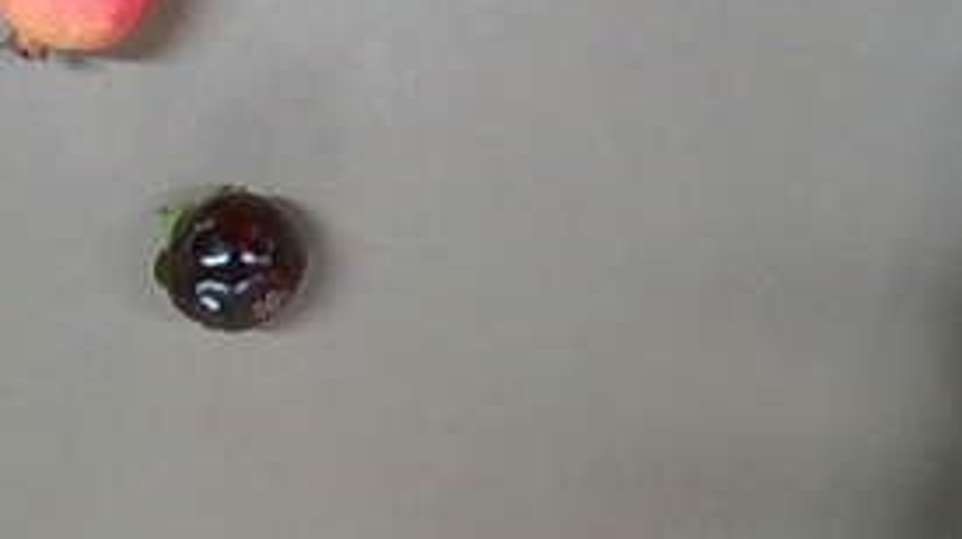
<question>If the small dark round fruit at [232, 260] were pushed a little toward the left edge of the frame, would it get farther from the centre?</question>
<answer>yes</answer>
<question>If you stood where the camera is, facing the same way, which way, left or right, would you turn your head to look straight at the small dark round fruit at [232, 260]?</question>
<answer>left</answer>
